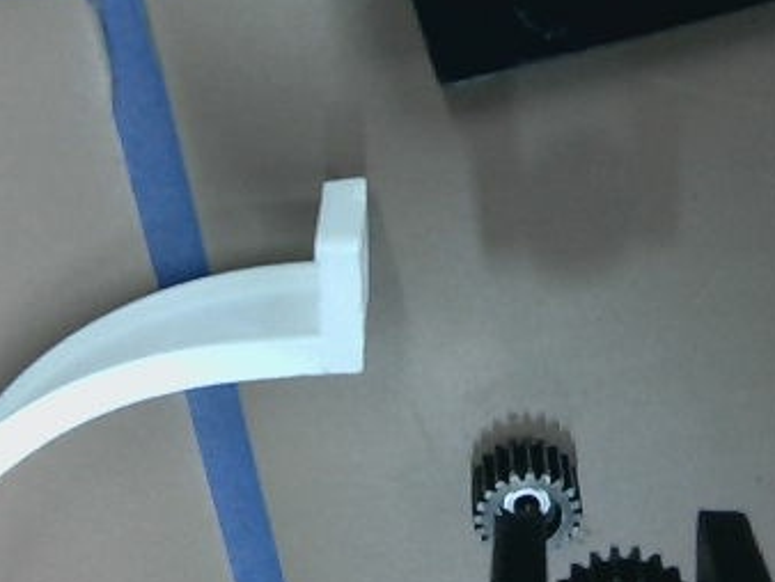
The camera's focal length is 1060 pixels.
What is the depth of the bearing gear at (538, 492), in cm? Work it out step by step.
Real size ≈ 2.0 cm
Opposite edges: (473, 492), (576, 492)
Apparent size = 576 − 473 = 103 px
Depth = focal length × real size / apparent size = 1060 × 2.0 / 103 = 20.6 cm
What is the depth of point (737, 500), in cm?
22.0
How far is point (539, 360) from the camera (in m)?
0.205
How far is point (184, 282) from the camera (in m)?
0.194
